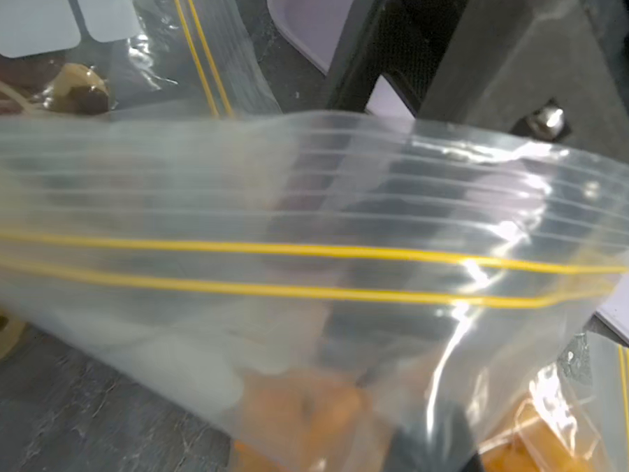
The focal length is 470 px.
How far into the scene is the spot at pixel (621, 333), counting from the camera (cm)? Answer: Approximately 23.9 cm.
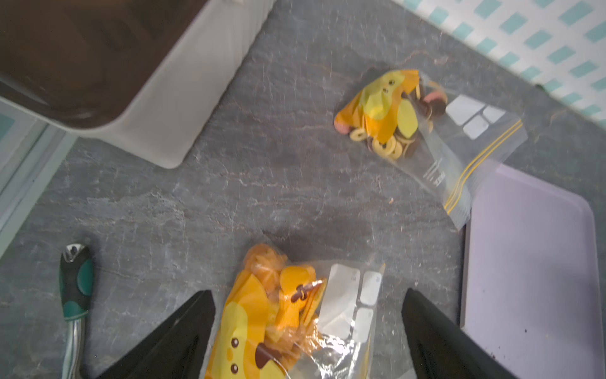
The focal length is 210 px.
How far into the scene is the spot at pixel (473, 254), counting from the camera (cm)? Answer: Approximately 31.9 cm.
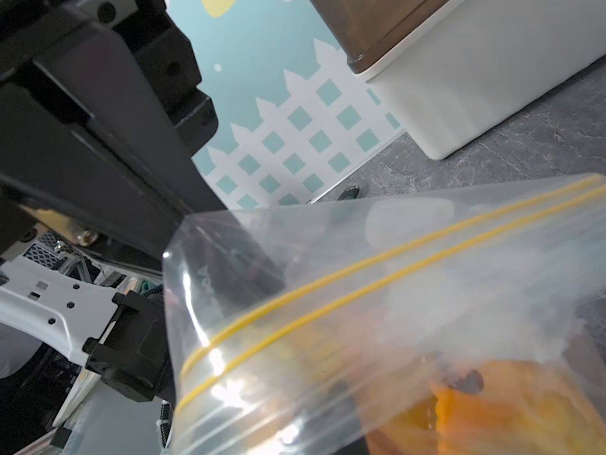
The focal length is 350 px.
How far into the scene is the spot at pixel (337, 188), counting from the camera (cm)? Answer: Approximately 52.2 cm.
